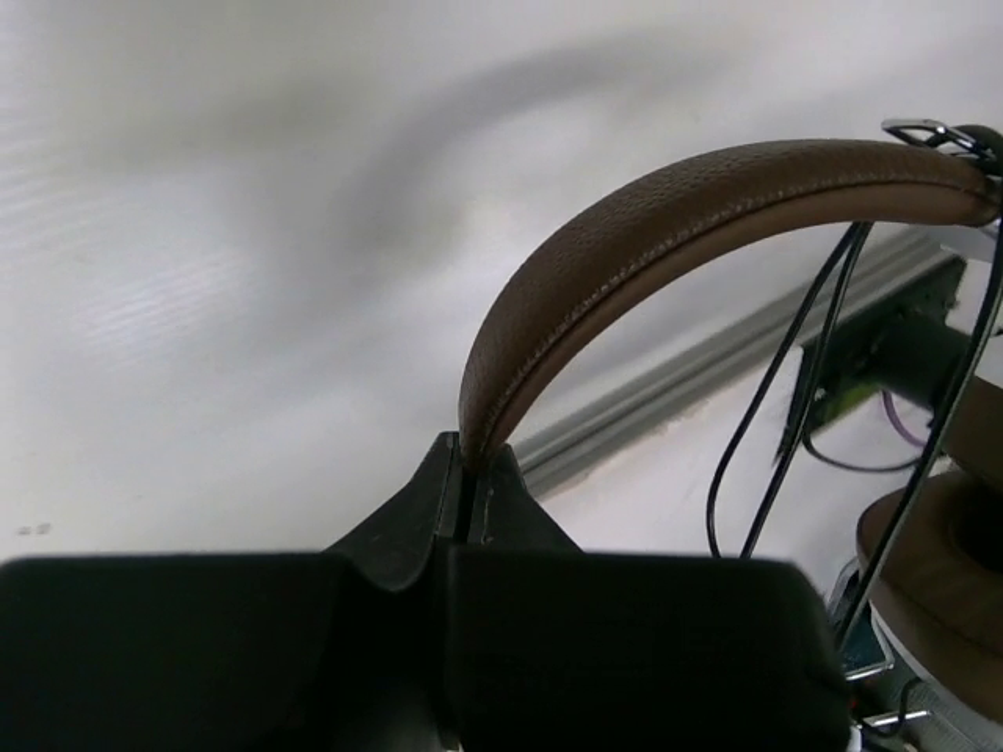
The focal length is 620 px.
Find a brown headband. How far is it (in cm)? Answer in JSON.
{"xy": [701, 207], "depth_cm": 10.7}
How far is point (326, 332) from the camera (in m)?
0.233
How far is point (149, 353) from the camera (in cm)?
20.1
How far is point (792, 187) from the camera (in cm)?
10.5
